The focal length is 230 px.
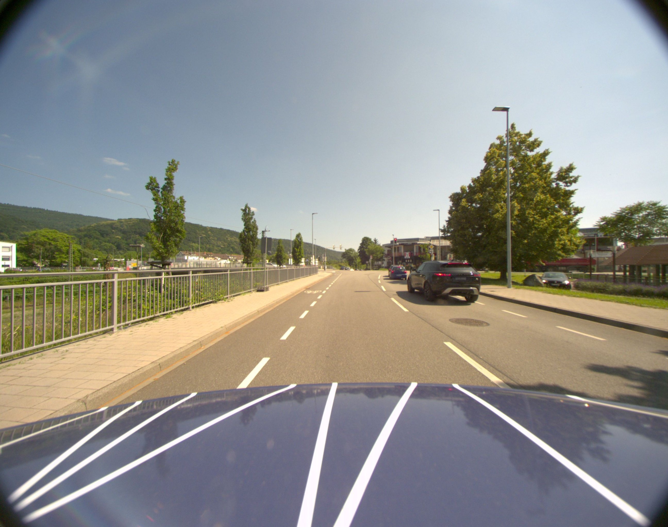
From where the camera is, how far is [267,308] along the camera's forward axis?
341 inches

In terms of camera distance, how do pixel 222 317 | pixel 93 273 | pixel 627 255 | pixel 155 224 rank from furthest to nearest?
1. pixel 93 273
2. pixel 627 255
3. pixel 155 224
4. pixel 222 317

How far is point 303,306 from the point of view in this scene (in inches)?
377

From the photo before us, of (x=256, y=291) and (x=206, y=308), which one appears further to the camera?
(x=256, y=291)

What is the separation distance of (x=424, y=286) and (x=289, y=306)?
18.9 feet

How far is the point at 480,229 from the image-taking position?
63.1 ft

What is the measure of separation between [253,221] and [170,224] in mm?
7156

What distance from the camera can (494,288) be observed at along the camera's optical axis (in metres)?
14.3

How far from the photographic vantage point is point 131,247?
25660 millimetres

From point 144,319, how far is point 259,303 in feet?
13.6

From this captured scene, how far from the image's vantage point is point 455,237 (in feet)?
63.5

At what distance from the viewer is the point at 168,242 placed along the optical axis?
27.2 ft

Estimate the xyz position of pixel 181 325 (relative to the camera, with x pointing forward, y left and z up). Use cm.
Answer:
(620, 407, -156)

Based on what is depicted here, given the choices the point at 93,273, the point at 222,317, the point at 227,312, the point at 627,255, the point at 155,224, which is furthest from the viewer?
the point at 93,273

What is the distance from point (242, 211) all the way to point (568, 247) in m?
20.9

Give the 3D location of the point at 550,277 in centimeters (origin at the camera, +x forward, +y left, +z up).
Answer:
(2105, -1930, -100)

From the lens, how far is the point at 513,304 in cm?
944

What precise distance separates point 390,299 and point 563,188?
53.9 feet

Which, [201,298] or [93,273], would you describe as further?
[93,273]

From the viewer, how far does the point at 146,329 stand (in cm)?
587

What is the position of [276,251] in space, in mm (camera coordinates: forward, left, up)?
(22506, 5602, 1406)

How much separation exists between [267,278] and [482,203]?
647 inches

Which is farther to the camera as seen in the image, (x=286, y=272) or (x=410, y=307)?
(x=286, y=272)
